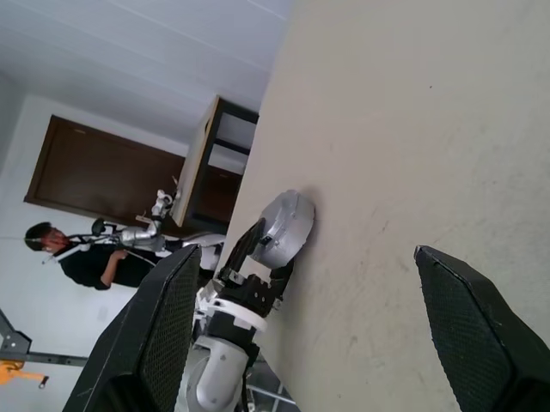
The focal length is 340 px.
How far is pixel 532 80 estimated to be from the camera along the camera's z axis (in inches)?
6.97

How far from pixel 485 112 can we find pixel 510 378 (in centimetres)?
18.3

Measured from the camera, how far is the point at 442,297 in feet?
0.286

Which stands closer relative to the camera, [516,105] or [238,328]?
[516,105]

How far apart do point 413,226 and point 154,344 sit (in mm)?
201

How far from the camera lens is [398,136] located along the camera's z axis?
0.866 feet

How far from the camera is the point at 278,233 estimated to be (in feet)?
1.166

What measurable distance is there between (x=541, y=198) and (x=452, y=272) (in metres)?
0.109

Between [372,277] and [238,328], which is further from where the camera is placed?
[238,328]

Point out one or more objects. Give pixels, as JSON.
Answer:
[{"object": "person", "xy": [82, 252]}]

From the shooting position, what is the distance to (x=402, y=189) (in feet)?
0.804

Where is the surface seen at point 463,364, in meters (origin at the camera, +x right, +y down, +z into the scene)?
(0.044, 0.036, 0.076)

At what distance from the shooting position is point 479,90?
0.676 ft

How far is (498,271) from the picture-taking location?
0.166 meters

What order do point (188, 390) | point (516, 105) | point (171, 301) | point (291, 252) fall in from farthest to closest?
1. point (291, 252)
2. point (188, 390)
3. point (516, 105)
4. point (171, 301)

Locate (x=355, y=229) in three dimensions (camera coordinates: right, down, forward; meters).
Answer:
(0.072, 0.021, 0.284)

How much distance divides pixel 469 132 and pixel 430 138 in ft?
0.097

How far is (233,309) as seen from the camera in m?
0.330
